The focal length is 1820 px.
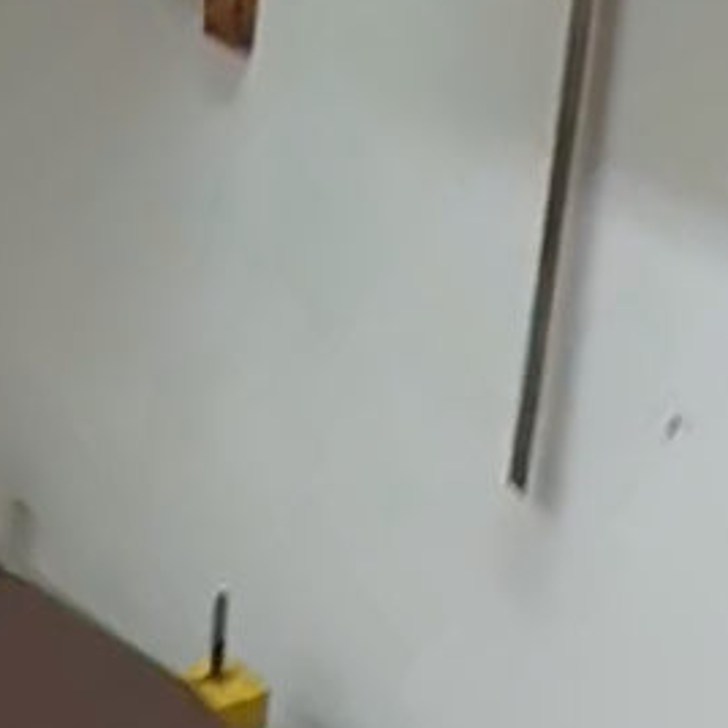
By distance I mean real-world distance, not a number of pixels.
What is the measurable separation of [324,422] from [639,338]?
578mm

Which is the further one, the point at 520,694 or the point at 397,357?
the point at 397,357

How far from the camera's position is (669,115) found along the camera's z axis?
3.936 feet

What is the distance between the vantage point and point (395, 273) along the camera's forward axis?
1.701m

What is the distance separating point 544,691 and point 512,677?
0.095 feet

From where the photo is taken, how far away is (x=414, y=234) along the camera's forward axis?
1.673 meters

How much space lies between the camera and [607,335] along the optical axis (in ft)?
4.073

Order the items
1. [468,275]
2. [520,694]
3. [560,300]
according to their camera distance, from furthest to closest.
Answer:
[468,275], [520,694], [560,300]

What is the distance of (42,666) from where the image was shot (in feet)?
4.353

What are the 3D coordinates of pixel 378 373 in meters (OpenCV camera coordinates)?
(0.014, 0.010, 1.748)

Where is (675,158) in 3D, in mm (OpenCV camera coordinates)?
(198, -131, 1206)

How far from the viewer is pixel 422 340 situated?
1.727 m

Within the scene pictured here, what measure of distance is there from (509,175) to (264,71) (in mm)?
228

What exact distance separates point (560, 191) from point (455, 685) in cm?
49.9

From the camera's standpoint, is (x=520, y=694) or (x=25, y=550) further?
(x=25, y=550)

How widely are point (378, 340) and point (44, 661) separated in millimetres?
537

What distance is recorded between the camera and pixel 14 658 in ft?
4.295

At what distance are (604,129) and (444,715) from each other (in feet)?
1.869

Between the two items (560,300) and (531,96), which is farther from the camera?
(531,96)

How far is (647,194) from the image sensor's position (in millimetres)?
1208

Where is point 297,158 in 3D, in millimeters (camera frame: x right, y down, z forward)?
(-60, -181, 1629)

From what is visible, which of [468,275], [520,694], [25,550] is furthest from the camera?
[25,550]

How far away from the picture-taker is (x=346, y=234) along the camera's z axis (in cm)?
168.0
